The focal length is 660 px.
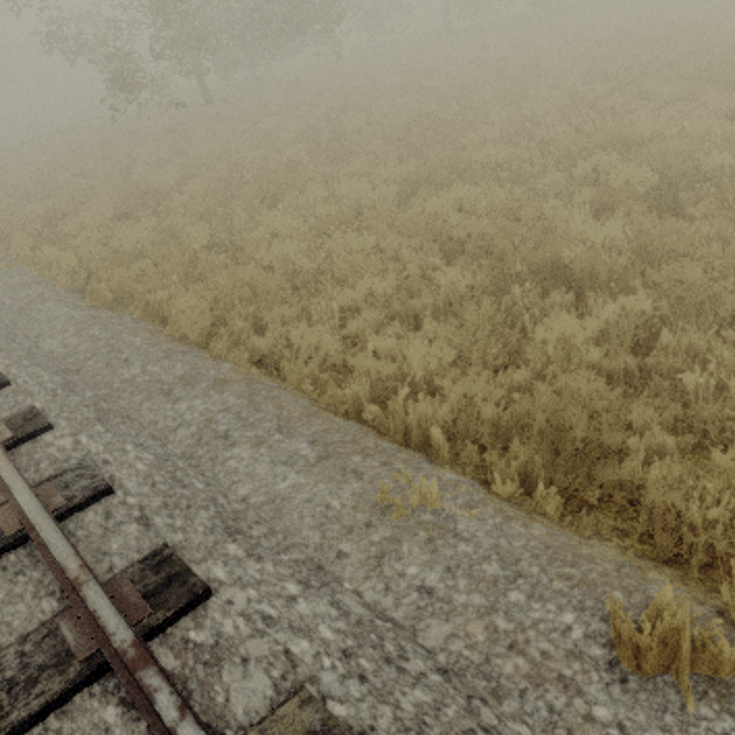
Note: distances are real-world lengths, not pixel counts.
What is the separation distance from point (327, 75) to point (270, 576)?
2977 centimetres

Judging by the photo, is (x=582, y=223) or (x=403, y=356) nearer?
(x=403, y=356)

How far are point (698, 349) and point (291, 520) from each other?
3.36 m

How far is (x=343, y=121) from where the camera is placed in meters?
16.3

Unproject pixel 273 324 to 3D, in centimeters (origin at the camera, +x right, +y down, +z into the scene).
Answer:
(-103, -45, 697)

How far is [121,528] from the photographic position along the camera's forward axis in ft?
12.2

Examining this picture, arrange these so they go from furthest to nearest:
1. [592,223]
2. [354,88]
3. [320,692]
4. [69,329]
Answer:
[354,88], [592,223], [69,329], [320,692]

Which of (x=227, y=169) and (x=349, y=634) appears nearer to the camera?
(x=349, y=634)

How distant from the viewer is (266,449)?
450 cm

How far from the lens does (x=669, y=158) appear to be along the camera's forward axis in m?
8.55

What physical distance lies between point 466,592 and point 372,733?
899mm

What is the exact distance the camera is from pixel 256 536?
3.64m

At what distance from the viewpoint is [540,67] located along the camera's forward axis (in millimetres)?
18053

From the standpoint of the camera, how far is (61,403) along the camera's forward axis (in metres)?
5.24

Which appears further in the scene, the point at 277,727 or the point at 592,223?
the point at 592,223

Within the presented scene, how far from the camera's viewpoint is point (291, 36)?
26.8 meters

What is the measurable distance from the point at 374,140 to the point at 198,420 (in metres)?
11.2

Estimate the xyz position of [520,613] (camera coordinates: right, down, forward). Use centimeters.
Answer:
(65, 109, 313)

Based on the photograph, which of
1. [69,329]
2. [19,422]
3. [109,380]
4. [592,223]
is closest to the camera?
[19,422]

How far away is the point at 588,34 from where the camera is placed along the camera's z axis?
23698 millimetres

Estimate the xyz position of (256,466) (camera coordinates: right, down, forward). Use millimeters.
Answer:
(-753, 651, 4343)

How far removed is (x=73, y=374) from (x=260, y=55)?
28024 mm

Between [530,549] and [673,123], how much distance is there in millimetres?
9828
